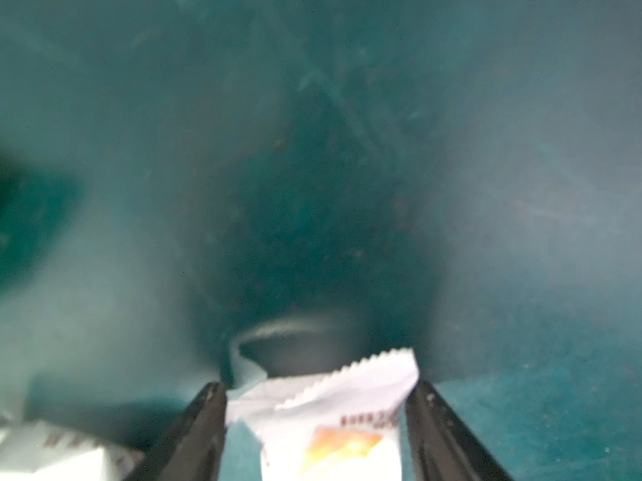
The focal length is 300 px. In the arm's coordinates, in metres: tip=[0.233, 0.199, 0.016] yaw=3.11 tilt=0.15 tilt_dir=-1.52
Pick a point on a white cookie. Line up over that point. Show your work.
White cookie: at (337, 435)
Where the gripper would land: (310, 403)
Gap right in the image ≈ 0.007 m
Gap up in the image ≈ 0.000 m
Image right, in the arm's axes = (cos(yaw), sin(yaw)) = (cos(3.11), sin(3.11)) = (-1.000, 0.032)
Image up, in the arm's axes = (-sin(yaw), cos(yaw)) = (-0.032, -1.000)
Move = gap right × image right + gap up × image up = 0.007 × (-1.000, 0.032) + 0.000 × (-0.032, -1.000) = (-0.007, 0.000) m
Goal = tip + move = (0.233, 0.199) + (-0.007, 0.000) = (0.226, 0.199) m
Length of the move = √((-0.007)² + 0.000²) = 0.007 m
Lined up already (within 0.02 m)? 0.007 < 0.02, so yes
